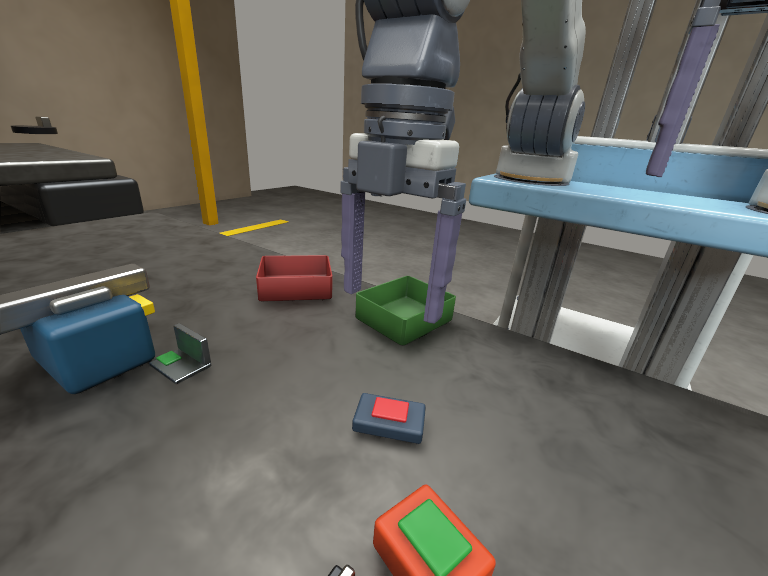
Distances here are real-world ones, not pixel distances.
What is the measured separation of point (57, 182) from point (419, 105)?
9.489 ft

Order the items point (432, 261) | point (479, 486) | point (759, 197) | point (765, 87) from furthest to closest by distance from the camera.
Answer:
point (765, 87) → point (759, 197) → point (479, 486) → point (432, 261)

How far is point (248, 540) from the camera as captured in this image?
0.292 meters

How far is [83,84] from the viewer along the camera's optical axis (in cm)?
364.8

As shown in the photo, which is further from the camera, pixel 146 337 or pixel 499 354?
pixel 499 354

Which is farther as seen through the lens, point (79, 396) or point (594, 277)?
point (594, 277)

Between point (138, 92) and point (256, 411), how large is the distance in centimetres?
511.2

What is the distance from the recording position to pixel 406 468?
0.363 metres

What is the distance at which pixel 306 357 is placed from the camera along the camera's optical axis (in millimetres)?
522

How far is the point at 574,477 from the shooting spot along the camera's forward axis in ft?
1.204

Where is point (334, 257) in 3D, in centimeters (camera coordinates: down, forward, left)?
(-29.2, 338.2, 47.4)

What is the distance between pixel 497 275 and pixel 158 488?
3.184 meters

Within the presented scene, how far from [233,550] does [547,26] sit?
678 millimetres

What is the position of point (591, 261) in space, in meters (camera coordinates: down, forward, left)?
(-0.285, 3.802, -2.234)

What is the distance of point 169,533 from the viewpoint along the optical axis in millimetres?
293

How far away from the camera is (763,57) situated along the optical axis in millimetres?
555

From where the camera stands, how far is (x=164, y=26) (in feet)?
13.430

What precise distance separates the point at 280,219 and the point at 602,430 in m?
4.506

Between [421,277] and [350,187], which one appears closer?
[350,187]

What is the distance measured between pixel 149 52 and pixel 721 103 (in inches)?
273.88

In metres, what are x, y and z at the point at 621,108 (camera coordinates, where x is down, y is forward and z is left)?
(-0.341, 0.671, -0.451)

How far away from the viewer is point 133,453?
358 mm

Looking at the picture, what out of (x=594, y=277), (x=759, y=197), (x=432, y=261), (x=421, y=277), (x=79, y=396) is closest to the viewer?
(x=432, y=261)
